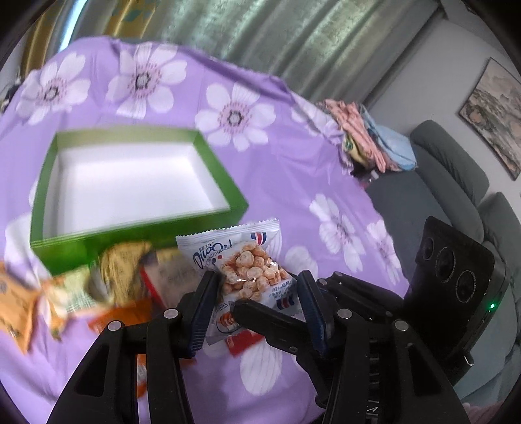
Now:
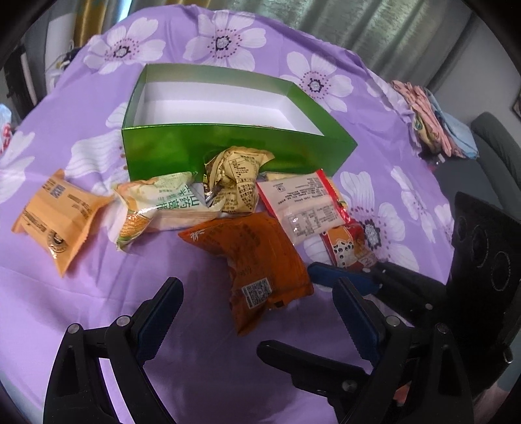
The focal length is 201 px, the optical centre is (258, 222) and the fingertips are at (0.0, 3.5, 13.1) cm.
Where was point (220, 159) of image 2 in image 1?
[106, 258]
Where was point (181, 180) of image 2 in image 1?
[80, 282]
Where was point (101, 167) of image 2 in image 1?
[29, 253]
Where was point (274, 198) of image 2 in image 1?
[157, 285]
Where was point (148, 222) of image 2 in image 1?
[65, 319]
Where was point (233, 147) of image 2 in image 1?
[115, 245]
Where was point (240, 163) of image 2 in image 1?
[118, 264]
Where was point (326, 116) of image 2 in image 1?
[224, 175]
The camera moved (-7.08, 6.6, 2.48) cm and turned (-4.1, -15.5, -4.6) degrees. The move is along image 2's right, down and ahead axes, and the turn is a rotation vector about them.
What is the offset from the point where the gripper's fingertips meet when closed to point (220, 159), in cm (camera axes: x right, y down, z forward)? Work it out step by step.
Same point in image 1: (106, 258)
Lens distortion: too large to triangulate
Estimated depth ≈ 16.2 cm
Right of the camera ≈ -3.2 cm
Down from the camera ≈ -5.3 cm
Offset = (right, down, depth) - fingertips = (-3.2, -5.3, 16.2) - (0.0, 3.5, 13.1) = (-3.2, -8.8, 3.1) cm
Between the fingers? no
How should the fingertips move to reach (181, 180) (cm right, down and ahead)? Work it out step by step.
Same point in image 1: (80, 282)
Lens distortion: too large to triangulate
Estimated depth ≈ 14.6 cm
Right of the camera ≈ -6.0 cm
Down from the camera ≈ -3.3 cm
Offset = (right, down, depth) - fingertips = (-6.0, -3.3, 14.6) - (0.0, 3.5, 13.1) = (-6.0, -6.8, 1.5) cm
Between the fingers? no
